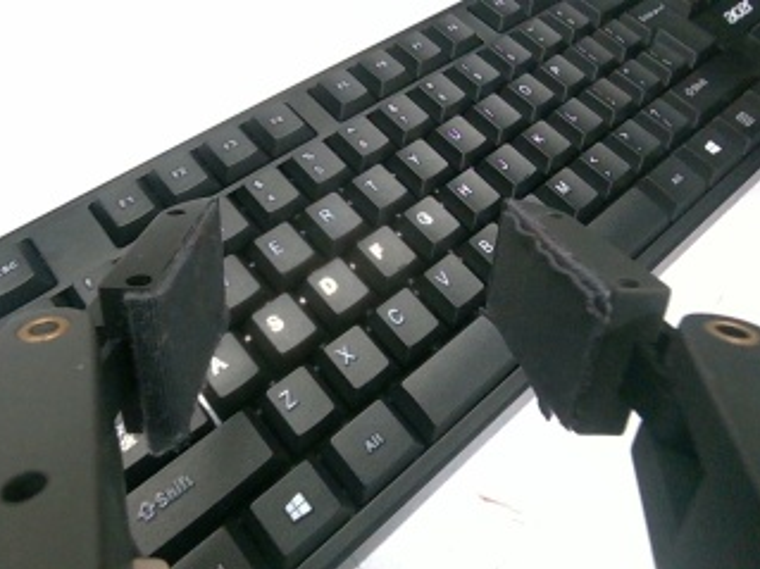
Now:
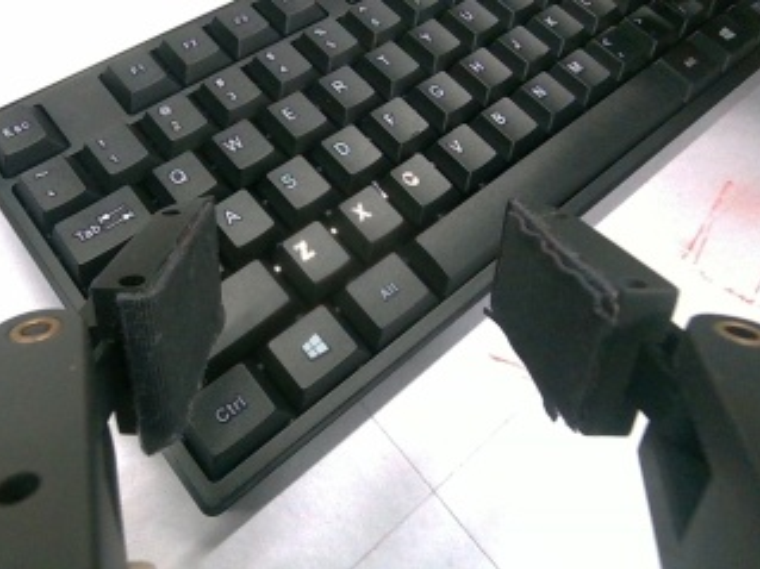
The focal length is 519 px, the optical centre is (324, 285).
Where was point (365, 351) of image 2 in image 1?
[350, 506]
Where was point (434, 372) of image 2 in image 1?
[422, 516]
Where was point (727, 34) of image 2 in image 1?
[713, 148]
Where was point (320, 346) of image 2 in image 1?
[303, 506]
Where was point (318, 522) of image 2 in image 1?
out of view
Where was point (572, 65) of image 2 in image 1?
[560, 186]
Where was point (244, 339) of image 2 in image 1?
[226, 499]
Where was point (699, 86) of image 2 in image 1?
[686, 204]
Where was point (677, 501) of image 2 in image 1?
on the gripper
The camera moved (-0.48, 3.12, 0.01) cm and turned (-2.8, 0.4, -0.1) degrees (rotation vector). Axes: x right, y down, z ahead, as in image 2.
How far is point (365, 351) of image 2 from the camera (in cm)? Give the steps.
Match in image 1: (350, 506)
Lens distortion: small
Without the rotation = (350, 506) rotated by (2.8, -0.4, 0.1) degrees = (346, 477)
Disparity in y = 477 − 351 = 126 px
Pixels from centre = 477 − 285 = 192 px
Depth = (focal length × move down − pixels from centre × move ahead) / disparity = (519 × 3.12 − 192 × 0.01) / 126 = (1619.28 − 1.92) / 126 = 1617.36 / 126 = 12.8 cm
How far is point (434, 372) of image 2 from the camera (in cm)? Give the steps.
Match in image 1: (422, 516)
Lens distortion: small
Without the rotation = (422, 516) rotated by (2.8, -0.4, 0.1) degrees = (416, 486)
Disparity in y = 486 − 372 = 114 px
Pixels from centre = 486 − 285 = 201 px
Depth = (focal length × move down − pixels from centre × move ahead) / disparity = (519 × 3.12 − 201 × 0.01) / 114 = (1619.28 − 2.01) / 114 = 1617.27 / 114 = 14.2 cm
